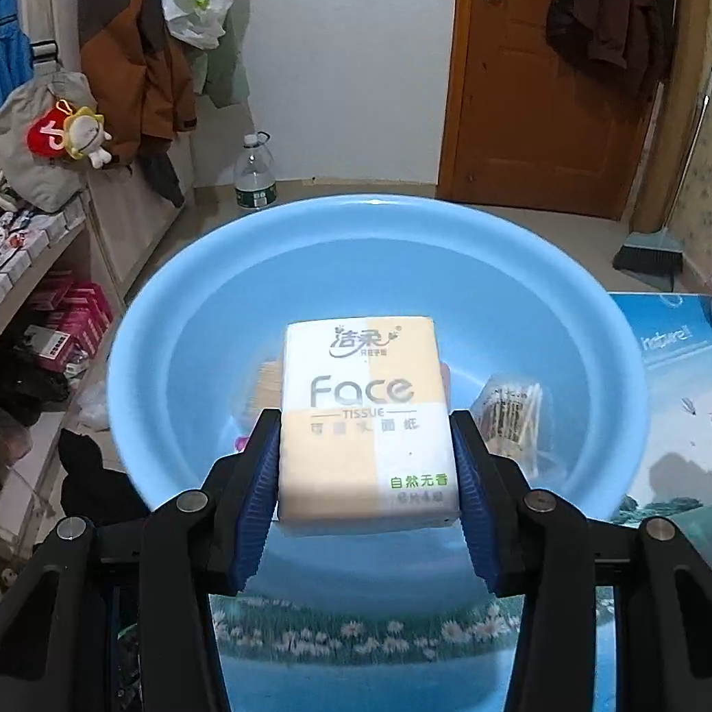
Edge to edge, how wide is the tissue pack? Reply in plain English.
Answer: Best guess: 0.046 meters.
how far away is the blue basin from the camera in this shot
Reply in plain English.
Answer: About 0.192 meters.
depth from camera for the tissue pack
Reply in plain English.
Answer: 0.111 meters from the camera.
